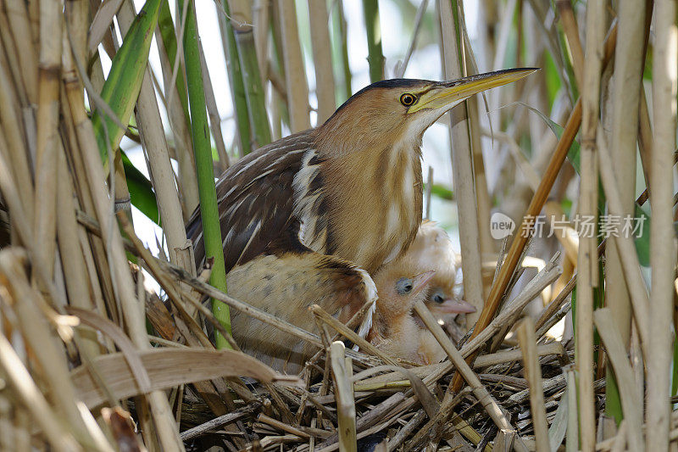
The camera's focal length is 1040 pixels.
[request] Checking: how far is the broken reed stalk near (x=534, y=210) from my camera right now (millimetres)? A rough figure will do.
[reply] 498 mm.
